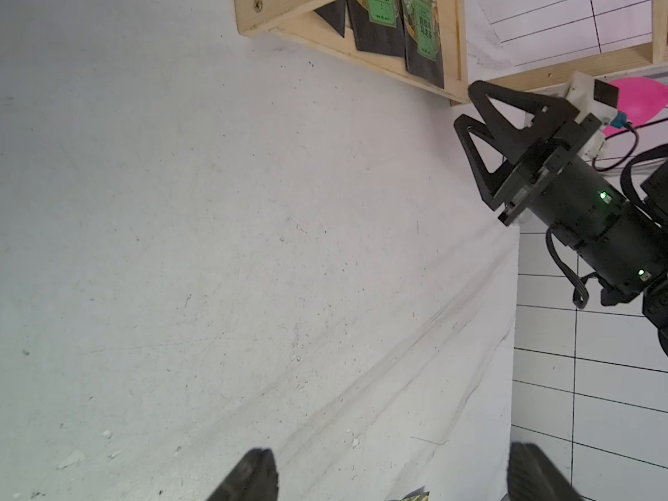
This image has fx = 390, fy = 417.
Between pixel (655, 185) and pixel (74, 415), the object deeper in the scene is pixel (655, 185).
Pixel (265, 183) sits 0.26 m from the camera.
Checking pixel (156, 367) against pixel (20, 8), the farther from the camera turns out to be pixel (156, 367).
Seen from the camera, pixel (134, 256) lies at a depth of 0.20 m.
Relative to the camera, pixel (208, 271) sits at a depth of 0.23 m.
